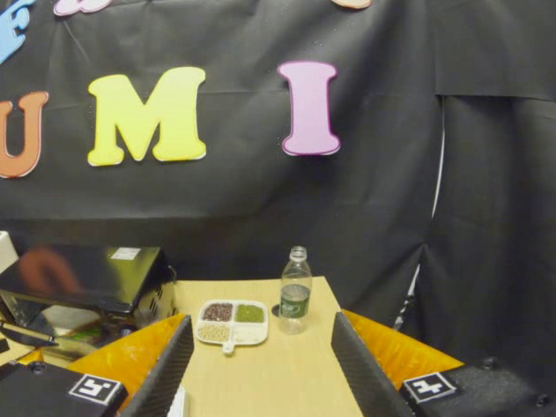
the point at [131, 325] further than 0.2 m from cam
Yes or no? Yes
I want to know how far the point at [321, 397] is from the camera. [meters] 0.378
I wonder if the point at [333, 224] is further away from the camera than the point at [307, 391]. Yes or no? Yes
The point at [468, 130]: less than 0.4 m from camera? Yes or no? No
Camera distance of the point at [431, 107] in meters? 0.732
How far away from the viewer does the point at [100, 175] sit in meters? 0.677
